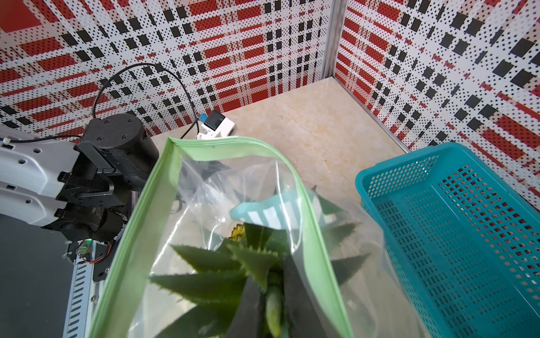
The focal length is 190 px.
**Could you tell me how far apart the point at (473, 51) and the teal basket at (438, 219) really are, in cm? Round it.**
About 33 centimeters, straight-line.

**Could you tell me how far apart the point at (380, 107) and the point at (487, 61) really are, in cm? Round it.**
About 27 centimeters, straight-line.

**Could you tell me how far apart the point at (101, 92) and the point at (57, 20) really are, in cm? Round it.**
About 16 centimeters, straight-line.

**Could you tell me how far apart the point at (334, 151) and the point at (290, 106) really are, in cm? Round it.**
About 22 centimeters, straight-line.

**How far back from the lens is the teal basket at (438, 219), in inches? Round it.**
Looks like 17 inches.

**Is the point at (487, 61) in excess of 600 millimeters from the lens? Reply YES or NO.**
NO.

